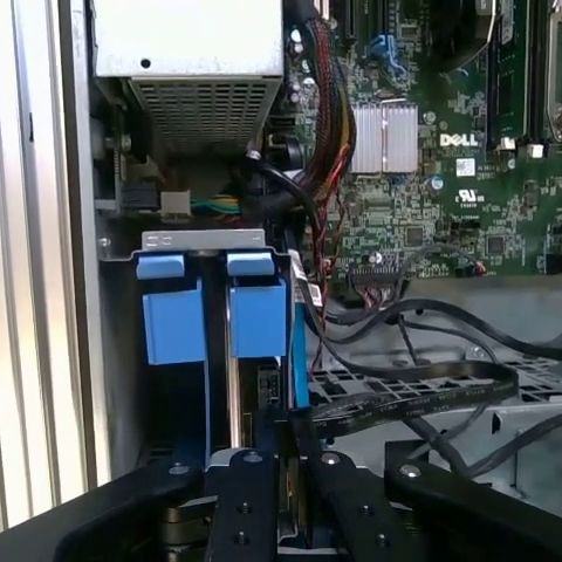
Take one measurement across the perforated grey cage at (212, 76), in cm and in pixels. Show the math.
Real span ≈ 6.0 cm
Endpoints: (98, 76), (281, 76)
Span in the image = 281 − 98 = 183 px
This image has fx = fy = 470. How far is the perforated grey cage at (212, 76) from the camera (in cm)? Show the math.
Depth = focal length × real span ÷ span in the image = 470 × 6.0 ÷ 183 = 15.4 cm
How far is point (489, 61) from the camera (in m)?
0.303
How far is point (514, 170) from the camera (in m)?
0.317
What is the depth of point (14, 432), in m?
0.312
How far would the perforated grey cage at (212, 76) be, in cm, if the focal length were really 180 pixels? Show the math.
Depth = focal length × real span ÷ span in the image = 180 × 6.0 ÷ 183 = 5.9 cm
